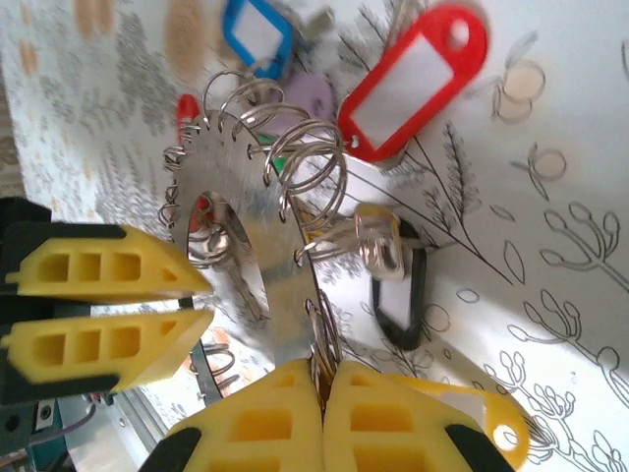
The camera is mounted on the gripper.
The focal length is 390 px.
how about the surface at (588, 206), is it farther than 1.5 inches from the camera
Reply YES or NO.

YES.

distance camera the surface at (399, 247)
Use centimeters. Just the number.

11.6

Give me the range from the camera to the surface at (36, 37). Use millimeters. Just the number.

367

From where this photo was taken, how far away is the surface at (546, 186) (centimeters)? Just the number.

9.1

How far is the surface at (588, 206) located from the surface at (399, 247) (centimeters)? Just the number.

4.8

